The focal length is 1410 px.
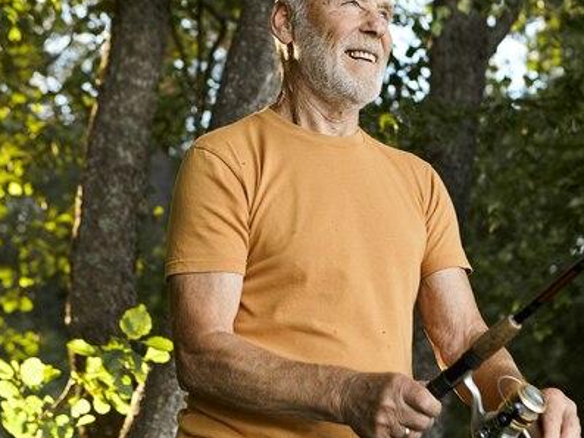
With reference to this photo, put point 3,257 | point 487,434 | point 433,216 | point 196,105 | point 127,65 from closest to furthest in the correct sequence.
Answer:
point 487,434 → point 433,216 → point 127,65 → point 196,105 → point 3,257

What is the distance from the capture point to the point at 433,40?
8.53m

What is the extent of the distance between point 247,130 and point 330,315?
0.42 meters

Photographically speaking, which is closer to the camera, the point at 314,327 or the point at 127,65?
the point at 314,327

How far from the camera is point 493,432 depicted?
2.43 m

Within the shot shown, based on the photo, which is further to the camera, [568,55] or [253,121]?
[568,55]

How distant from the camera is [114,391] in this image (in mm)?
5099

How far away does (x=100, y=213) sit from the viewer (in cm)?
682

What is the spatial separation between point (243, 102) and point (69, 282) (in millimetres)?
1829

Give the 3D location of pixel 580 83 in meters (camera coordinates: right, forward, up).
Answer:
(1.71, 8.33, 0.81)

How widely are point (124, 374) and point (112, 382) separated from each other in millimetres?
146

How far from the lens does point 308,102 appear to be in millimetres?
2880

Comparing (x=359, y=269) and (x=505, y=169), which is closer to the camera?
(x=359, y=269)

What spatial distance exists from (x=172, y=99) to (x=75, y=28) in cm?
118

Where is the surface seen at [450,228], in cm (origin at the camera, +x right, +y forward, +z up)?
(33, 295, -2)

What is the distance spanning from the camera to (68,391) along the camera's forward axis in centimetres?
534

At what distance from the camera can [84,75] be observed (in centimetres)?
925

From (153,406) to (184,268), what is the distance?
303 centimetres

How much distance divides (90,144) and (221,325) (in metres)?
4.51

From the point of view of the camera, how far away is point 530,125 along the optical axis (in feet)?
28.6

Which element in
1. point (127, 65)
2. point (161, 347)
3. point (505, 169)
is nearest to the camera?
point (161, 347)

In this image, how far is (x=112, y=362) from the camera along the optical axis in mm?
4972

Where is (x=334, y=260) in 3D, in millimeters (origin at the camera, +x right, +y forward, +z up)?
(79, 2623, -78)
